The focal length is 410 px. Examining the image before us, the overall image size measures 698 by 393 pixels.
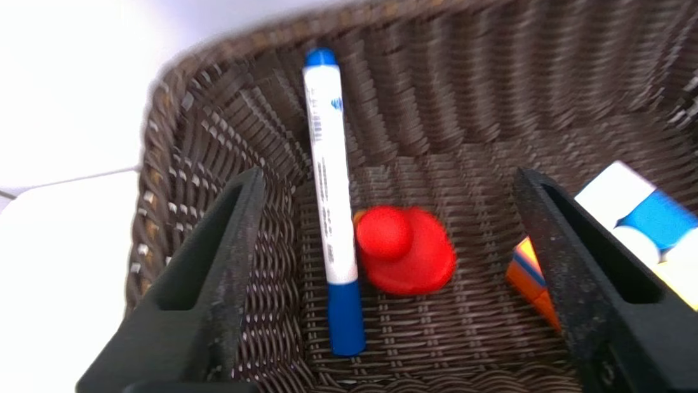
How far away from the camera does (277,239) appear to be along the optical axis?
0.792ft

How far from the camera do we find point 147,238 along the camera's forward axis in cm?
16.8

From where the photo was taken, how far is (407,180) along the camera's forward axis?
0.252 m

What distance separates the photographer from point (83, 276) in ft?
0.961

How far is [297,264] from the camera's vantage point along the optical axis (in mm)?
246

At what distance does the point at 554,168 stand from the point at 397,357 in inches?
5.44

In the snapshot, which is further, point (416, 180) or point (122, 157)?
point (122, 157)

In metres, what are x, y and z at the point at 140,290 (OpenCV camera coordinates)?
(-0.081, 0.037, 0.159)

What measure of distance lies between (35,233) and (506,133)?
35.2 centimetres

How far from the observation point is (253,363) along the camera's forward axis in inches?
7.62

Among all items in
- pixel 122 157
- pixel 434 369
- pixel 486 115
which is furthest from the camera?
pixel 122 157

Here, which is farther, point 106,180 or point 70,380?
point 106,180

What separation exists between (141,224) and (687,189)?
0.891 ft

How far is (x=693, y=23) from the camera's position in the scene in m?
0.187

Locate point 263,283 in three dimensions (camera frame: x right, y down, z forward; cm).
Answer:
(-4.6, 4.7, 22.1)

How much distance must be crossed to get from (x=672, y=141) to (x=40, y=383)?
16.34 inches

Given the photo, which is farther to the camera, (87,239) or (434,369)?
(87,239)

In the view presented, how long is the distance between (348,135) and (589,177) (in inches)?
5.46

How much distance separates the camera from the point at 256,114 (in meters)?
0.219

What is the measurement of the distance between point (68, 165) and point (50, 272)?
7.9 cm

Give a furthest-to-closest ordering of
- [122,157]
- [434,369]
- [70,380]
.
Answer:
[122,157] → [70,380] → [434,369]

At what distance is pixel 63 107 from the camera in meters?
0.243

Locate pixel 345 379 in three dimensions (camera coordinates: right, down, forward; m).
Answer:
(-0.002, 0.097, 0.218)
